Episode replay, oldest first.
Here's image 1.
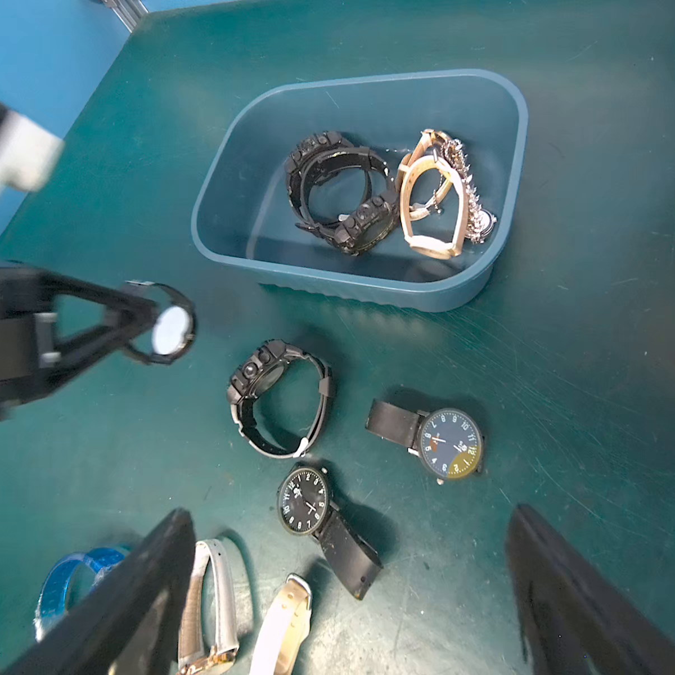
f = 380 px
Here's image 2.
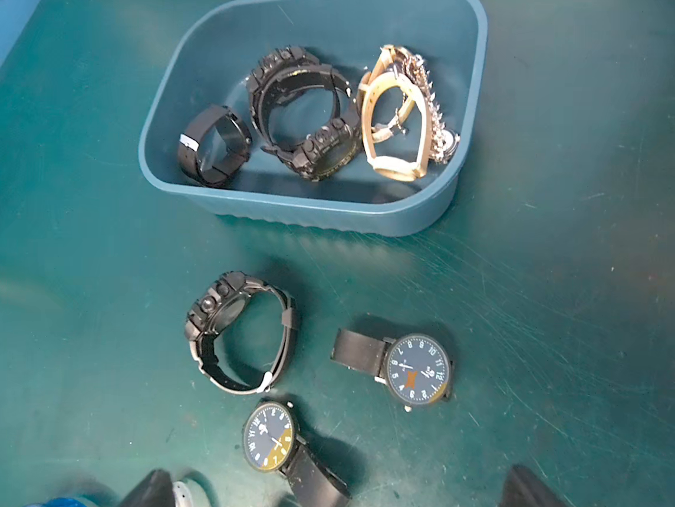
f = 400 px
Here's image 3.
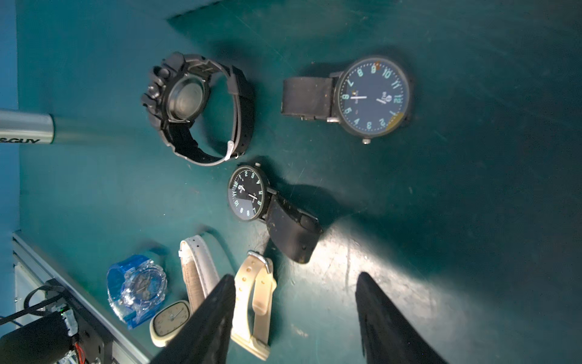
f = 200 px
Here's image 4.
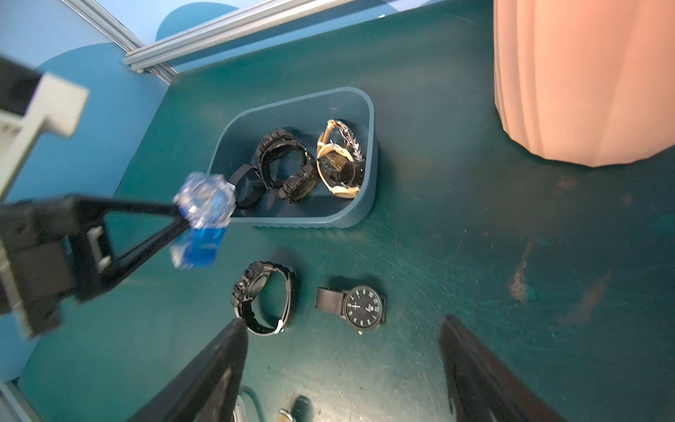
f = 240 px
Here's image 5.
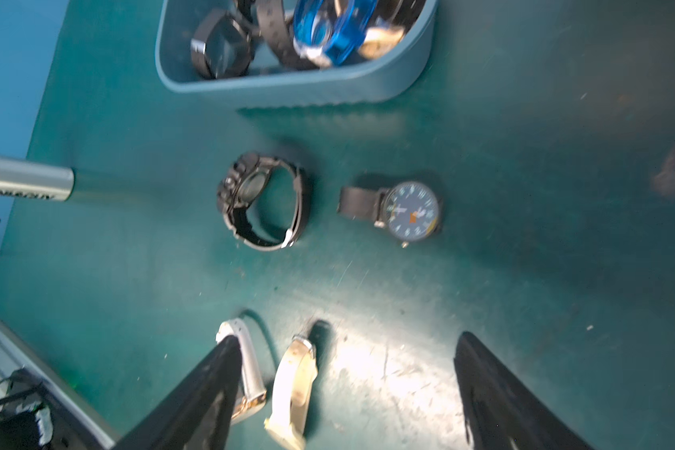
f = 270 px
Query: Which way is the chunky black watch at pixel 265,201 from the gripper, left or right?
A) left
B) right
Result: A
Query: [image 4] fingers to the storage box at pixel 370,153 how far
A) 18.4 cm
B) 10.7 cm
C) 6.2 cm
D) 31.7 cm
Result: A
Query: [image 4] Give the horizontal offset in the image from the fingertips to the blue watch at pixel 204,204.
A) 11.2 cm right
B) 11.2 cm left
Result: B
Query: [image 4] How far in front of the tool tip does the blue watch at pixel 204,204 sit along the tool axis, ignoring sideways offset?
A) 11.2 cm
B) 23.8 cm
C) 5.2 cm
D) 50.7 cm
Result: A
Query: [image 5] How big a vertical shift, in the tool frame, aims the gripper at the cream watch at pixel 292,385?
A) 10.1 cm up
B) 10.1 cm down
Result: B
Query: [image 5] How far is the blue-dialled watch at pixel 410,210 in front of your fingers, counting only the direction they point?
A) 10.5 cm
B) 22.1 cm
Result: A
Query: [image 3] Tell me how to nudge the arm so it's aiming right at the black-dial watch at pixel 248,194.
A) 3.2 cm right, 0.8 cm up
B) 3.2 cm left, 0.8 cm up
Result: B
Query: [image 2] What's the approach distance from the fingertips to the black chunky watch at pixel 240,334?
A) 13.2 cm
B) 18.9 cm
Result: B
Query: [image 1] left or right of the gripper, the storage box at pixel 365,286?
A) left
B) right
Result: B
